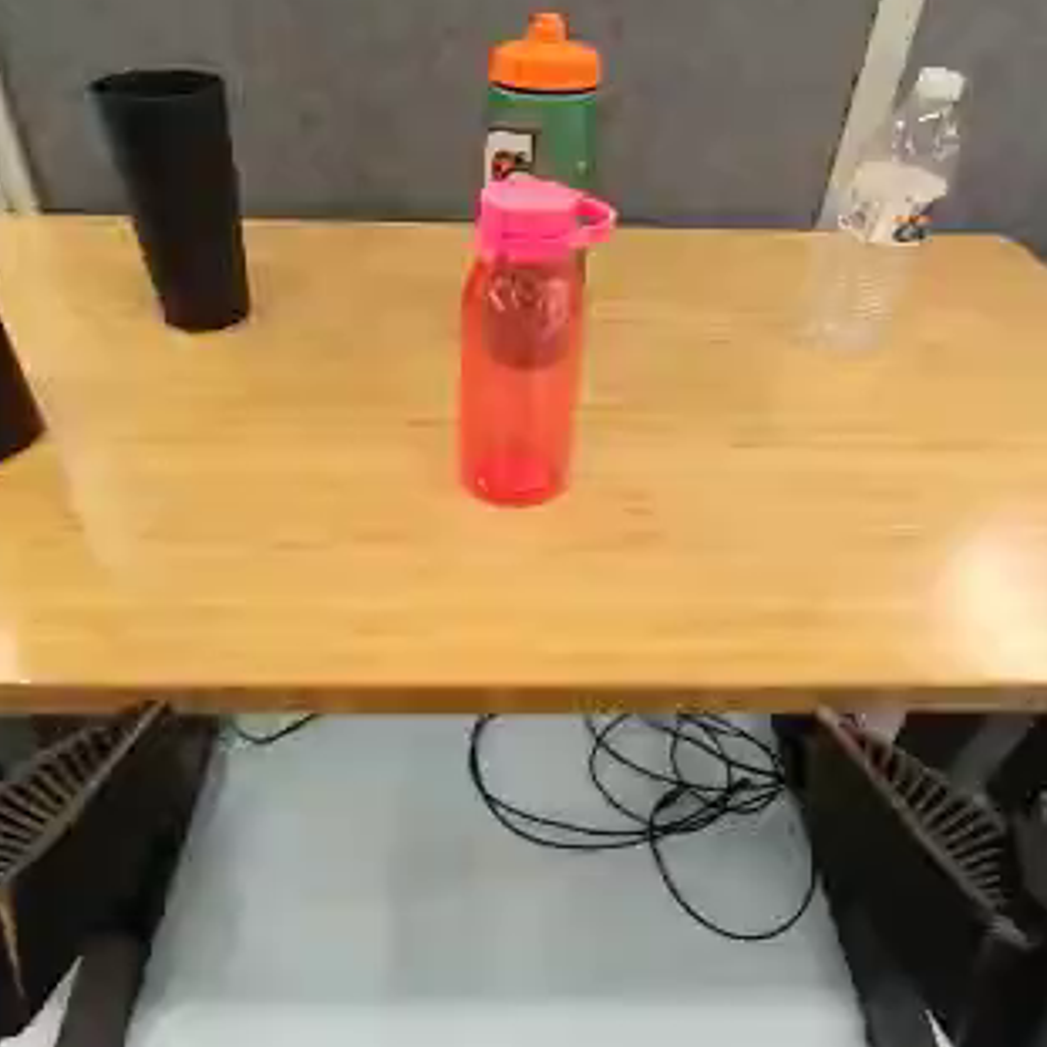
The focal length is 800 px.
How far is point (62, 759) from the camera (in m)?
0.150
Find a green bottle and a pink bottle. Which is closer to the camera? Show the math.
Green bottle: pixel (540, 109), depth ≈ 48.6 cm
Pink bottle: pixel (533, 223), depth ≈ 37.5 cm
Compare the depths: 37.5 < 48.6
Closer: pink bottle
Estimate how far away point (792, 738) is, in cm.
113.9
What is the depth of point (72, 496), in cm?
47.1
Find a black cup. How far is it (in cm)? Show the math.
Location: (166, 116)
Opposite edges: (129, 207), (235, 191)
Size in pixels = sqrt((235 - 129)^2 + (207 - 191)^2) = 107 px
Physical size ≈ 7.4 cm
Distance = focal length * physical size / size in pixels = 800 * 7.4 / 107 = 55.3 cm
